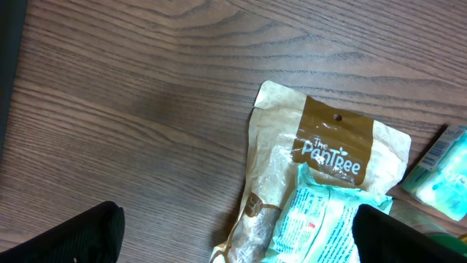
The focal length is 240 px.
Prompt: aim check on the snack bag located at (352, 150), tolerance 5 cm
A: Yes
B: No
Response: B: No

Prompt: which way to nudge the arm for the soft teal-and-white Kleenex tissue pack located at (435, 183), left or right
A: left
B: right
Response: B: right

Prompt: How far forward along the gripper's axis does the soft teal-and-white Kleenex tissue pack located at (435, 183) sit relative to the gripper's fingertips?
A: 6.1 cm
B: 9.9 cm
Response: B: 9.9 cm

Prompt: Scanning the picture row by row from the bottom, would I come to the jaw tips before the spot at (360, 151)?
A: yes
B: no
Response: A: yes

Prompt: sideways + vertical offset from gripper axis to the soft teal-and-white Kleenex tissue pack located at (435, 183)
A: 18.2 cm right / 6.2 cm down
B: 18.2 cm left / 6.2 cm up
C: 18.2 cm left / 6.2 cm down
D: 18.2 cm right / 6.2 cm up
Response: A: 18.2 cm right / 6.2 cm down

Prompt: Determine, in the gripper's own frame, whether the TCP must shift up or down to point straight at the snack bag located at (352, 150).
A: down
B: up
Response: A: down

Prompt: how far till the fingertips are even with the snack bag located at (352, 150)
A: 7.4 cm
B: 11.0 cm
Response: B: 11.0 cm

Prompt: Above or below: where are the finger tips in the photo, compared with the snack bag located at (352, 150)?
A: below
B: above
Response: A: below

